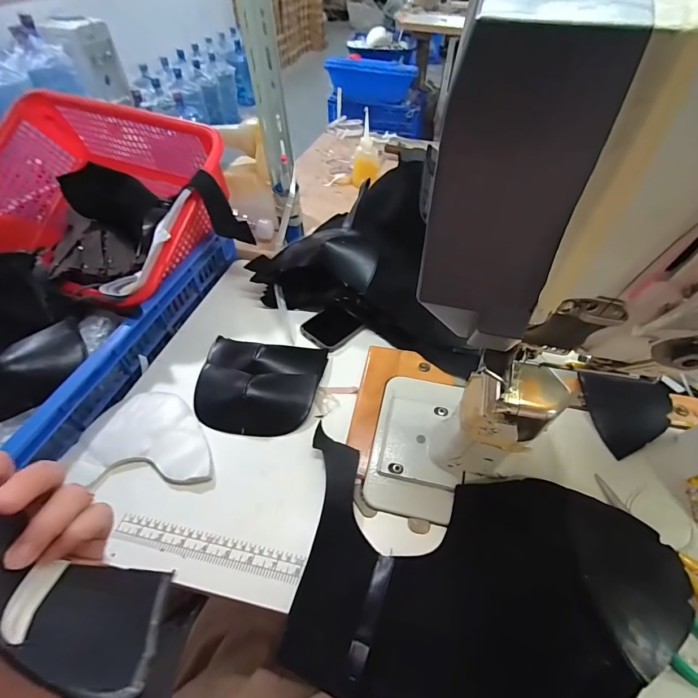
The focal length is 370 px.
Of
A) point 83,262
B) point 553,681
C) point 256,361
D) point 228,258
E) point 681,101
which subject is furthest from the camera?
point 228,258

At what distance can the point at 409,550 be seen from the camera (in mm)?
382

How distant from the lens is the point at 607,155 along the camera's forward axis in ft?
0.372

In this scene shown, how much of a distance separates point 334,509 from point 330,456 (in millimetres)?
67

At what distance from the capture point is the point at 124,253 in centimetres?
62.8

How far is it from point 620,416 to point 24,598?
0.577m

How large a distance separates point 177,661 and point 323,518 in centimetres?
38.2

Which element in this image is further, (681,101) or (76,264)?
(76,264)

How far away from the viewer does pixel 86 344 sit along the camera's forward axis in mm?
509

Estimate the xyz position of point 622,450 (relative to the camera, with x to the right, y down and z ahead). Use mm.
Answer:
(331, 123, 422)

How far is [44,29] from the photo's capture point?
1.847 metres

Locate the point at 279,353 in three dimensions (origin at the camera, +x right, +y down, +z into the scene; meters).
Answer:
(-0.098, 0.008, 0.532)

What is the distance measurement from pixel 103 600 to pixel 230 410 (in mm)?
247

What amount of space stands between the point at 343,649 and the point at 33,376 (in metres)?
0.470

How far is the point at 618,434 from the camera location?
43.0cm

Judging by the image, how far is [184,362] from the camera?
574 mm

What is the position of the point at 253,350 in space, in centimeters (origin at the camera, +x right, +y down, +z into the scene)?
(-12.9, 0.3, 51.2)

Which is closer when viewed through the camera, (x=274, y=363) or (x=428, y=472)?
(x=428, y=472)

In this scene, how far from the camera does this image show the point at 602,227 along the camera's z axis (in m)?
0.131

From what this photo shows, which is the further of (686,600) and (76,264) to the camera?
(76,264)

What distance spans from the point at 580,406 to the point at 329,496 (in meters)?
0.344

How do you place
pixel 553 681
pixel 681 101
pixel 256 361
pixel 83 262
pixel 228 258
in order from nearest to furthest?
pixel 681 101 → pixel 553 681 → pixel 256 361 → pixel 83 262 → pixel 228 258

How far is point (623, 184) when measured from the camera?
0.118 metres
